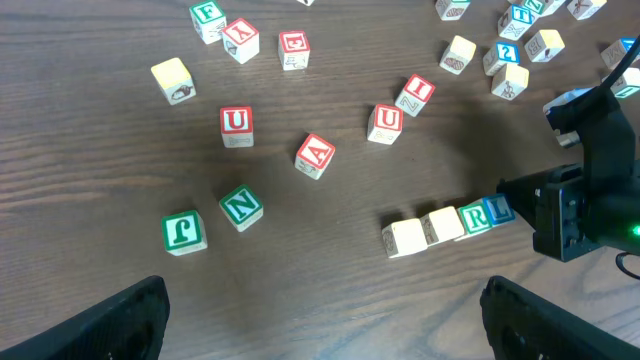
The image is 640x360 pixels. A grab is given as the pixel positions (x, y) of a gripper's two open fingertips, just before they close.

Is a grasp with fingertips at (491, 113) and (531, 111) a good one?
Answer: No

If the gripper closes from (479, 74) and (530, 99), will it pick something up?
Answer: Yes

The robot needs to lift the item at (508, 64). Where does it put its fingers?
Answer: [[474, 62], [528, 91]]

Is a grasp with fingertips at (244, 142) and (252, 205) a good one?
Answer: No

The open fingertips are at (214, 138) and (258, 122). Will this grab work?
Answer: Yes

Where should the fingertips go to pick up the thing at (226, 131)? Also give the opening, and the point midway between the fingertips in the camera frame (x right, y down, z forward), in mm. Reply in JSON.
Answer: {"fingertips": [[212, 133], [263, 130]], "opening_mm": 52, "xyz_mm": [-87, -50, 337]}

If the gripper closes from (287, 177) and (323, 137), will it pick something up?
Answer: Yes

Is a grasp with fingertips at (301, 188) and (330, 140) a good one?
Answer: Yes

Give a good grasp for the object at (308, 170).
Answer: [[292, 148], [334, 175]]

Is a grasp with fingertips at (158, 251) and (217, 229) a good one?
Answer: Yes

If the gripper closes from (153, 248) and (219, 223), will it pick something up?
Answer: Yes

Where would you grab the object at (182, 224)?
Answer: [[157, 243], [217, 229]]

